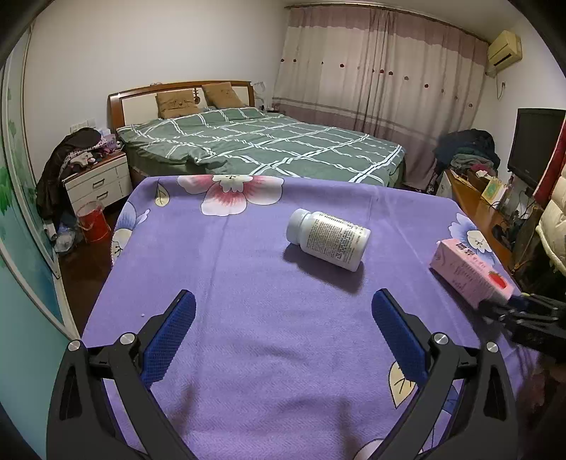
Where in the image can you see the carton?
[470,272]

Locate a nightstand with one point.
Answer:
[96,180]

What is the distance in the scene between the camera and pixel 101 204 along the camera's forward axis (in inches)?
48.95

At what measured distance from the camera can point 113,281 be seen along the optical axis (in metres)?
0.177

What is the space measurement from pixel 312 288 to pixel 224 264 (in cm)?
9.2

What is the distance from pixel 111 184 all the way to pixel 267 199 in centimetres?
171.4

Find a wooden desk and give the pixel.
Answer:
(477, 209)

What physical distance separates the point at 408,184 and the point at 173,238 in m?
2.990

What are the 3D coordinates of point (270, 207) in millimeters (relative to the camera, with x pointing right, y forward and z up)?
(-15, 312, 37)

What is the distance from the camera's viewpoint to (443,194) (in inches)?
57.82

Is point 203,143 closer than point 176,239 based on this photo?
No

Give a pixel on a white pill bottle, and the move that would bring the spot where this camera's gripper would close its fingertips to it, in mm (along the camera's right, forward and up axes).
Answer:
[328, 239], offset (48, 80, 29)

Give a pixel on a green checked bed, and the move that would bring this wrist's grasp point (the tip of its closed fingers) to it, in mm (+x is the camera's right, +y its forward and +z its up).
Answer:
(269, 149), offset (-62, 1026, 507)

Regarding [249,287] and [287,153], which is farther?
[287,153]

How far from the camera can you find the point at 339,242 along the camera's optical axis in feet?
0.673

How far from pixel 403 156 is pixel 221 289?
6.529ft

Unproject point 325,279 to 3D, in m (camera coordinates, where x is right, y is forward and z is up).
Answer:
(0.046, 0.214, -0.046)

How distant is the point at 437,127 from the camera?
6.461 feet

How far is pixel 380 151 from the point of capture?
144.8 cm

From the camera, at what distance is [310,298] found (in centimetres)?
19.3

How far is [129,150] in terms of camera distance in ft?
4.387

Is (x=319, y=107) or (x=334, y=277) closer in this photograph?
(x=334, y=277)
